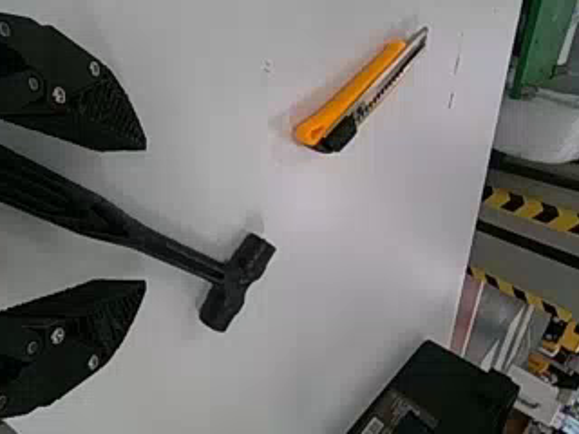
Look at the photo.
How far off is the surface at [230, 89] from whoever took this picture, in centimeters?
22.8

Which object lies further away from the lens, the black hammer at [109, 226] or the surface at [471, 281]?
surface at [471, 281]

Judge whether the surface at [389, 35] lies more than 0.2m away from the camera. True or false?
true

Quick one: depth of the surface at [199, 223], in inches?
9.8

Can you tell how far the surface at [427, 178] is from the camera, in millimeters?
453

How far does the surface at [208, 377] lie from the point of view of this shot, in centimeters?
31.4

